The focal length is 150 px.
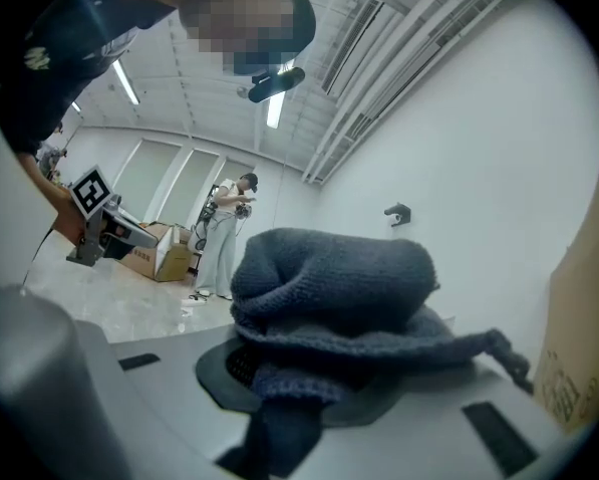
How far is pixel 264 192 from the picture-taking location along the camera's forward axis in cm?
297.4

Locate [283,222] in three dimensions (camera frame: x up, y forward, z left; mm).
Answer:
(341, 2936, 311)

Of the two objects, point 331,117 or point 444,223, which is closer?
point 444,223

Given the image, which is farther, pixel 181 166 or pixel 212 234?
pixel 181 166

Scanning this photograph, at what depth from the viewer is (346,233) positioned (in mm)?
1628

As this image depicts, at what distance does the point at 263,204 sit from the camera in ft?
9.594

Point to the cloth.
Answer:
[330,289]

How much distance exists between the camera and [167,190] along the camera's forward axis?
249.9 centimetres

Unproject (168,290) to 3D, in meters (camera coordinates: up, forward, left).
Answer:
(-0.491, 1.204, 1.300)

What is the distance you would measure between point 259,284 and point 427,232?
3.183 feet

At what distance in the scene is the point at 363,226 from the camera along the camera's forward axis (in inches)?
53.08

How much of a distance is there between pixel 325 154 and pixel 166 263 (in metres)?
2.681

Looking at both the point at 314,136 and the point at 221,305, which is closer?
the point at 221,305

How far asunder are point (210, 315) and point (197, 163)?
3237 millimetres

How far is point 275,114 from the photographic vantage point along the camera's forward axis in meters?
1.830

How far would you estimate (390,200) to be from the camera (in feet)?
3.558

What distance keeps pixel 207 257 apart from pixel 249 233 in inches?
50.40

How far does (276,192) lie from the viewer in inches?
119.19
